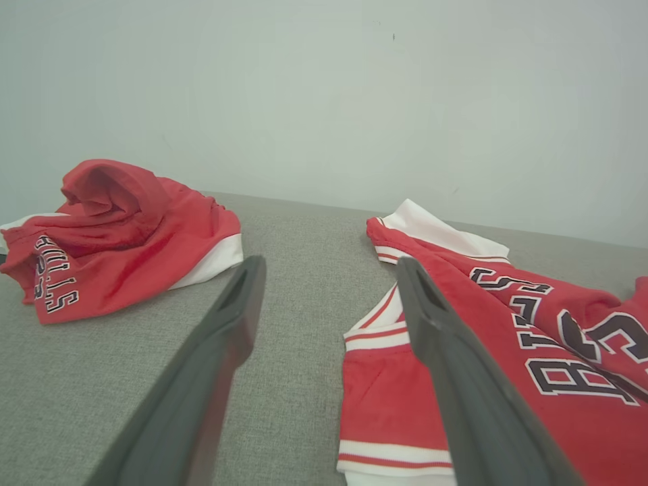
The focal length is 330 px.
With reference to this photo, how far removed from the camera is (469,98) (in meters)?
0.598

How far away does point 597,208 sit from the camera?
0.681m

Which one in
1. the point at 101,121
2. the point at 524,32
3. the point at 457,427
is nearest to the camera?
the point at 457,427

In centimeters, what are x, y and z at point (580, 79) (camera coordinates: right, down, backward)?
(45.5, -29.2, -57.9)

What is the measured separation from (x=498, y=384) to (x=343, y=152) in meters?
0.614

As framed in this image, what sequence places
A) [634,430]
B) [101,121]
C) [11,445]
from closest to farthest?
1. [11,445]
2. [634,430]
3. [101,121]

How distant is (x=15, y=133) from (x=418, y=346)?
89.2cm

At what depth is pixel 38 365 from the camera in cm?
21.4

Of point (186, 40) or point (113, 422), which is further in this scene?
point (186, 40)

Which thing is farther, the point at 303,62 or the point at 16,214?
the point at 16,214

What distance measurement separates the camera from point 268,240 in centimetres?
37.4

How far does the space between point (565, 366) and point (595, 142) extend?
594 mm

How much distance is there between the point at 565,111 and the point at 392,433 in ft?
2.223

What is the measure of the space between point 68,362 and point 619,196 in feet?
3.048

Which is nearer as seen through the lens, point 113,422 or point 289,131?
point 113,422

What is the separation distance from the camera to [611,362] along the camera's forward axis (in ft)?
0.761

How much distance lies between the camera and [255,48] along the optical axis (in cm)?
57.0

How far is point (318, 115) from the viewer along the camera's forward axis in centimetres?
61.6

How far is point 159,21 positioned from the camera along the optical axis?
0.555 metres

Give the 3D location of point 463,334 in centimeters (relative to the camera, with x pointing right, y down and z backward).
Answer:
(3.4, 2.2, -7.9)

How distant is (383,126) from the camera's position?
24.47 inches

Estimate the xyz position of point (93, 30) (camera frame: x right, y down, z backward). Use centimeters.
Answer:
(-40.4, -37.4, -55.9)

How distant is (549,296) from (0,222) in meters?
1.059
